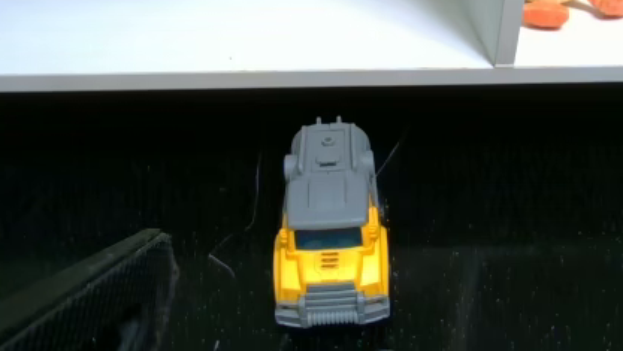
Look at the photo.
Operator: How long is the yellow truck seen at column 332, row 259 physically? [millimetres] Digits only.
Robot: 106
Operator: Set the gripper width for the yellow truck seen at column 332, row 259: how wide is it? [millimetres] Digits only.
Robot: 48
